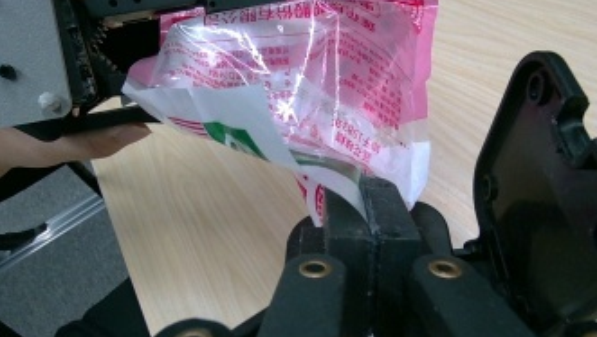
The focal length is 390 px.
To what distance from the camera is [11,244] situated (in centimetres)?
126.3

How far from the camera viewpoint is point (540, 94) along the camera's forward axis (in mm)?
107

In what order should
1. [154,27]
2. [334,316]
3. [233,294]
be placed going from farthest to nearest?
1. [233,294]
2. [154,27]
3. [334,316]

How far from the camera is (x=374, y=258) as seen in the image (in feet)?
0.266

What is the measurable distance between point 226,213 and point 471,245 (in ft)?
0.678

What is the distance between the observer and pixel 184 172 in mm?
362

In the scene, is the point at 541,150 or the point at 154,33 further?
the point at 154,33

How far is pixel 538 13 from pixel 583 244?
350 millimetres

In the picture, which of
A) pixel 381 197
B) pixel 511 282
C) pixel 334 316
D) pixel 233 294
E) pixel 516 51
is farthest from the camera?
pixel 516 51

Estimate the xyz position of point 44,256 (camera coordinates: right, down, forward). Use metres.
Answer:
(-0.774, 0.271, 1.231)

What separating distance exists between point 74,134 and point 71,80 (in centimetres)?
6.9

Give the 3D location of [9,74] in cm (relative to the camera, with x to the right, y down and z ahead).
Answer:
(-8.5, -2.8, 12.1)

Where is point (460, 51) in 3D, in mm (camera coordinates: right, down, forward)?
(149, -108, 354)

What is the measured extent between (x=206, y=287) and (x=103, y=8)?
0.612ft

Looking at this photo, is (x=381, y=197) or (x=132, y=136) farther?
(x=132, y=136)

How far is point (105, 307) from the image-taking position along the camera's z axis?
0.408 m

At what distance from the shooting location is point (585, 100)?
9.0 cm

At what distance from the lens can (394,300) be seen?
80mm

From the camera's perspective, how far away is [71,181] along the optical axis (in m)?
1.426

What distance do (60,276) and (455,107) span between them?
1.235 metres

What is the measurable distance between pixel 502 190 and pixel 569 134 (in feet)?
0.157

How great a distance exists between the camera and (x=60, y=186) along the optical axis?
1425mm

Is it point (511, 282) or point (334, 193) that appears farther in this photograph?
point (511, 282)
